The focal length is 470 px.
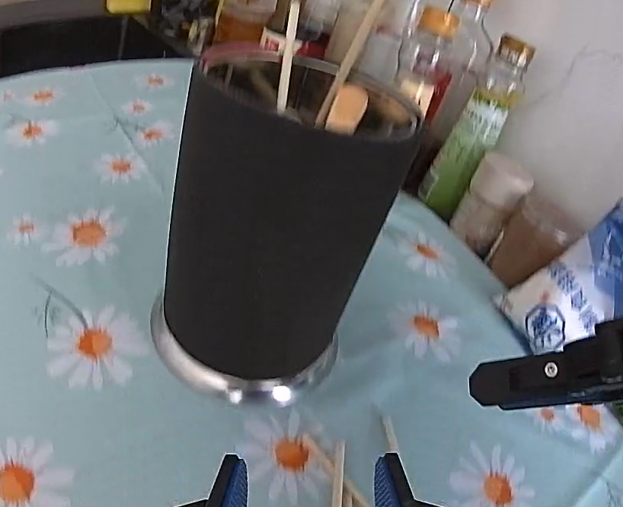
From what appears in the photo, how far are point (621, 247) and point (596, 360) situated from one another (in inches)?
10.28

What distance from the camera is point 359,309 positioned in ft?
1.121

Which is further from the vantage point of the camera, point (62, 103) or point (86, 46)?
point (86, 46)

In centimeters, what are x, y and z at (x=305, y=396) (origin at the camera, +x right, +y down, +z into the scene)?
(-0.4, 8.4, 27.0)

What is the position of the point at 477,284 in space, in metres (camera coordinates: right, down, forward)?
(0.151, 0.025, 0.411)

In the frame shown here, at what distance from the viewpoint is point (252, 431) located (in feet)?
0.795

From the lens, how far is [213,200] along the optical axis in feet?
0.638

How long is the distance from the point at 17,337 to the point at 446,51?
0.421m

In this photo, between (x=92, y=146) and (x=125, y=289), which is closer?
(x=125, y=289)

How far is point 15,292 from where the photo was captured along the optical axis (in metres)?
0.270

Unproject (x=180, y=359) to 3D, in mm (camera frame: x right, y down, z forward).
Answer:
(-75, 59, 258)

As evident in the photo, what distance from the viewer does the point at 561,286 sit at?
0.349 meters

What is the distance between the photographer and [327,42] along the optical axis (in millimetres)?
557

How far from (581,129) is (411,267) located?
0.724ft

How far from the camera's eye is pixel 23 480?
0.181 meters

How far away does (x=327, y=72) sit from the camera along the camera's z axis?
9.71 inches

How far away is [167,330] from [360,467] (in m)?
0.138

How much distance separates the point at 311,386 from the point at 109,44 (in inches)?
39.06

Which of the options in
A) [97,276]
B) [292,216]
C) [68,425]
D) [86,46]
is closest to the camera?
[292,216]

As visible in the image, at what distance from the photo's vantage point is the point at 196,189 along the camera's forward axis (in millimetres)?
199

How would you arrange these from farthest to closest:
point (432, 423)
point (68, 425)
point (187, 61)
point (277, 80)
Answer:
point (187, 61)
point (432, 423)
point (277, 80)
point (68, 425)

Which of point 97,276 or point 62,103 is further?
point 62,103

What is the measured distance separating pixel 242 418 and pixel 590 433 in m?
0.275
